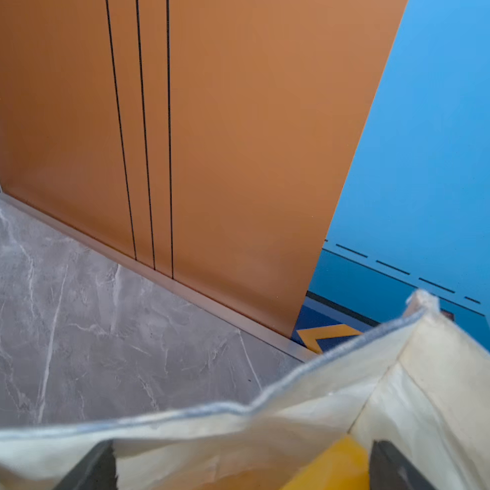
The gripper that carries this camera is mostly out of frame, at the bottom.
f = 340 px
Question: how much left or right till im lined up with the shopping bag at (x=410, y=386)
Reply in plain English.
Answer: The side offset from the fingertips to the shopping bag at (x=410, y=386) works out to 6.2 cm right.

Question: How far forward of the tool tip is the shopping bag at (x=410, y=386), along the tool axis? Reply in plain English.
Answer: In the gripper's forward direction, the gap from the tips to the shopping bag at (x=410, y=386) measures 3.2 cm.

